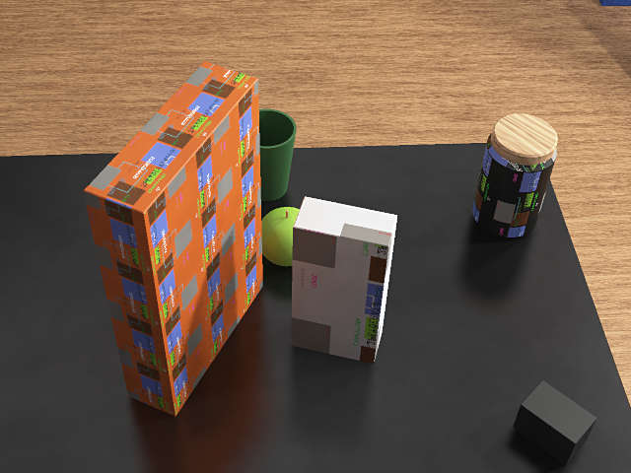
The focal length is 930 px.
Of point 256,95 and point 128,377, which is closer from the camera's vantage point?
point 256,95

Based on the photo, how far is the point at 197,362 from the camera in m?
0.89

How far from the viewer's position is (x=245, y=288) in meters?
0.95

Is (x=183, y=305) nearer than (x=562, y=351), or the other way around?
(x=183, y=305)

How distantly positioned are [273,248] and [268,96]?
4.683 ft

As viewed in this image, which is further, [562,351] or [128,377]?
[562,351]

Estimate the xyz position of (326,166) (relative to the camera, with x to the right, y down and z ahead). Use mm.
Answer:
(14, -85, 1126)

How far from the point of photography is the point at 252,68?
2431 millimetres

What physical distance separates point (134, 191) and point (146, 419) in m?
0.28

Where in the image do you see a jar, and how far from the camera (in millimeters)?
(515, 174), 977 millimeters

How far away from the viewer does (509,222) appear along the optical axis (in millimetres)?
1028

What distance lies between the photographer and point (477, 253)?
103.7 centimetres

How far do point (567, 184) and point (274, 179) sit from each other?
1.29m

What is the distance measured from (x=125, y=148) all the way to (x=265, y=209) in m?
0.36

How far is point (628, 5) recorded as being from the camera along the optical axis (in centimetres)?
268.4

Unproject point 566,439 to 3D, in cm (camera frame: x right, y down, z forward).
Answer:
(22.8, 18.5, 83.7)

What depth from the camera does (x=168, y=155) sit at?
0.72 meters

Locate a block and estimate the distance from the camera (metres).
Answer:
(554, 422), 0.845 metres

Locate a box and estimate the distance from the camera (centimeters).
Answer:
(340,278), 84.9 centimeters

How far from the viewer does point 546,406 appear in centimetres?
85.7
